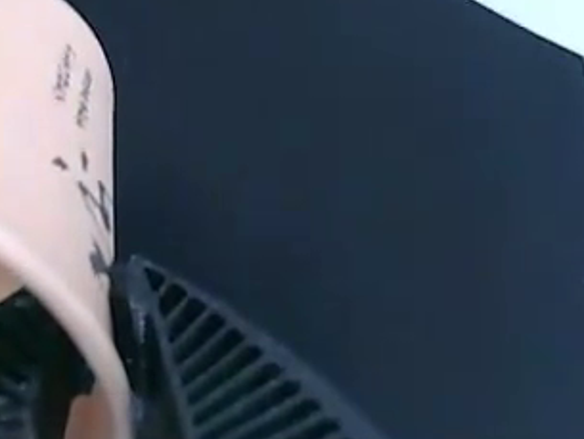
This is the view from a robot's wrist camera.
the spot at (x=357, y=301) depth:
17.4 inches
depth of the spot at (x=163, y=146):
15.6 inches
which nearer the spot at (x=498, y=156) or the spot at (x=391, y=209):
The spot at (x=391, y=209)
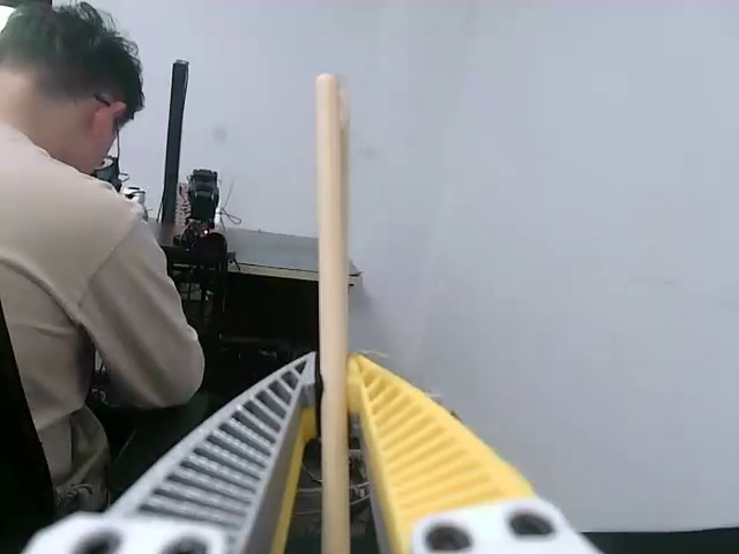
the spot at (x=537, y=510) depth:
2.9 inches
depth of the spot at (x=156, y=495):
3.2 inches
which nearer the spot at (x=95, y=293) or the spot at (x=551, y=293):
The spot at (x=95, y=293)
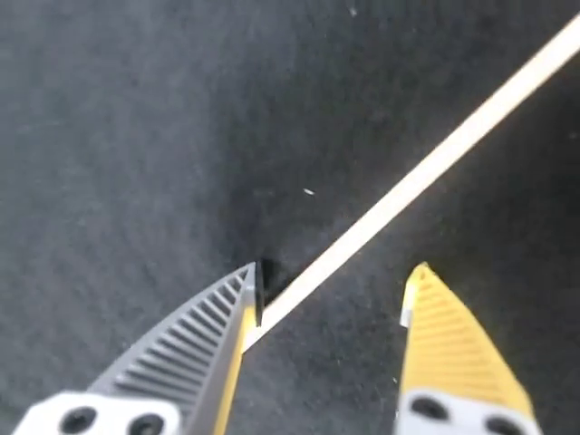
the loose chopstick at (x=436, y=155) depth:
4.1 inches
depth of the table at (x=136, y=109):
4.1 inches
